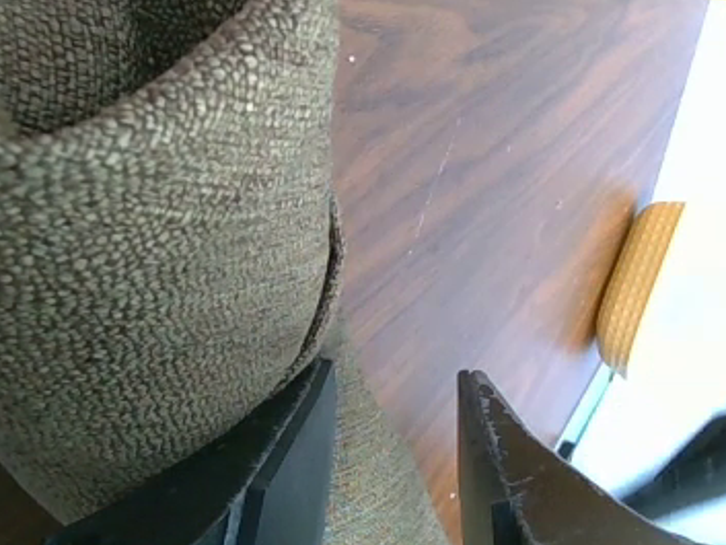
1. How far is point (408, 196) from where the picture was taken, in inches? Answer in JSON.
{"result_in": 7.9}
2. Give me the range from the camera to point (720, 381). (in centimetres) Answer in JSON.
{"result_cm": 78.6}
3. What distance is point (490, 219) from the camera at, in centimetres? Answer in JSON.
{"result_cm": 27.0}
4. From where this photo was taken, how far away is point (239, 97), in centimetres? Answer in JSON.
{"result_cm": 8.1}
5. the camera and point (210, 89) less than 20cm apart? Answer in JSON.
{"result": true}
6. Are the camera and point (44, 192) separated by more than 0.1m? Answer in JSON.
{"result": false}
